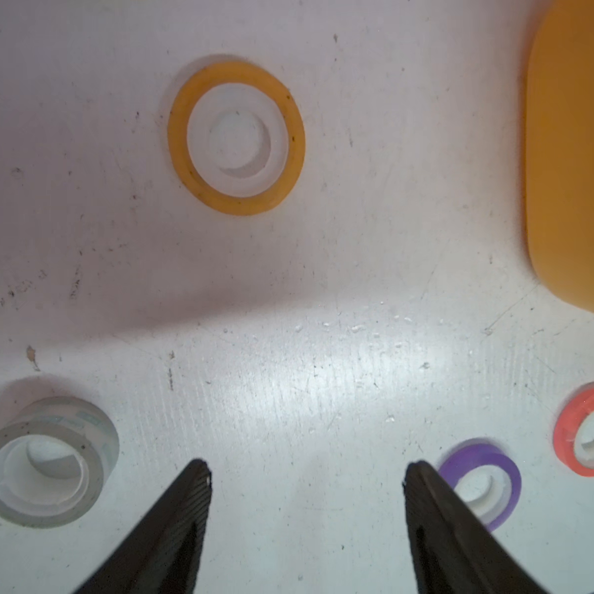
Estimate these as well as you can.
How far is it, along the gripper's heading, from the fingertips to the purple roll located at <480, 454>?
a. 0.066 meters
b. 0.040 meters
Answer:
a
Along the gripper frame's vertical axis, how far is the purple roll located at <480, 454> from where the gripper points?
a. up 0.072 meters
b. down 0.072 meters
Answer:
b
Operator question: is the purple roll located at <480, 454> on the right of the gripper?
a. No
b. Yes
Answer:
b
